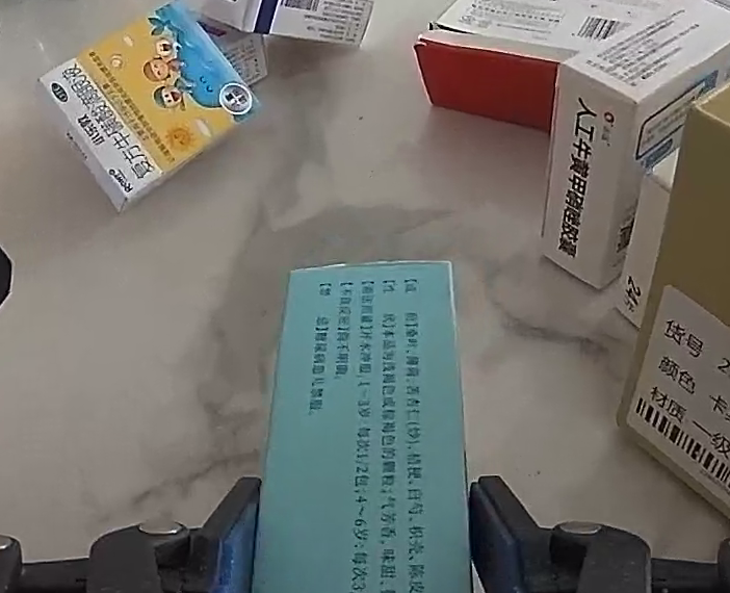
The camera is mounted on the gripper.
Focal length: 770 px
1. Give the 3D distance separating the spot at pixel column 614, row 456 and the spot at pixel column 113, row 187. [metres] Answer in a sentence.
From the spot at pixel column 614, row 456 to the spot at pixel column 113, row 187 it is 0.225 metres.
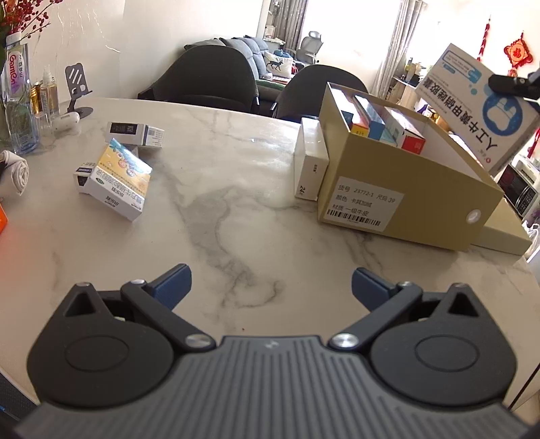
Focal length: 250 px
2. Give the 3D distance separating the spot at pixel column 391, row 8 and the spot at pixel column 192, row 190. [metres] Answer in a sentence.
From the spot at pixel column 391, row 8 to the spot at pixel column 192, row 190 it is 5.265 metres.
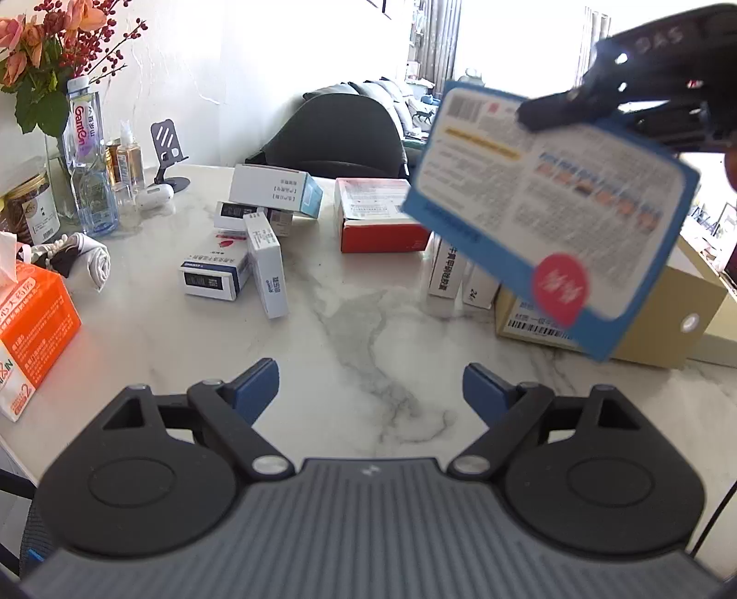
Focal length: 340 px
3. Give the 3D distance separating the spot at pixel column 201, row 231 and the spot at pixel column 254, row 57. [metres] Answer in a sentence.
From the spot at pixel column 201, row 231 to the spot at pixel column 254, row 57 it is 0.809 metres.
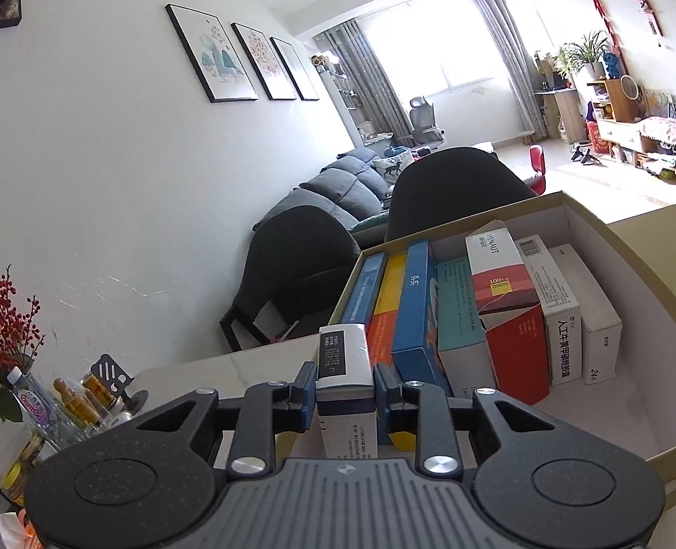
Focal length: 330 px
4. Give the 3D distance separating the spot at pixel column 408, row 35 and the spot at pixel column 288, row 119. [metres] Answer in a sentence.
From the spot at pixel column 408, row 35 to the spot at pixel column 288, row 119 it is 2.916 metres.
